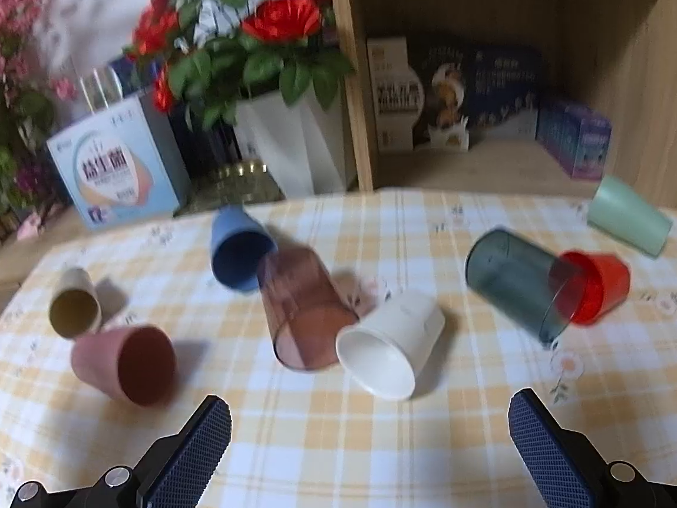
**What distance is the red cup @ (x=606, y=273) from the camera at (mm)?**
255 millimetres.

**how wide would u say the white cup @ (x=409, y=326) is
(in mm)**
56 millimetres.

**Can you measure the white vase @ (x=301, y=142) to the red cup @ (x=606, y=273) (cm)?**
39.2 centimetres.

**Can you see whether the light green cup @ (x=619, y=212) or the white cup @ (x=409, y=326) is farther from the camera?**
The light green cup.

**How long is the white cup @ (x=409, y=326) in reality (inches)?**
3.2 inches.

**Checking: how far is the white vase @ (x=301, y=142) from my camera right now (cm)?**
44.7 centimetres.

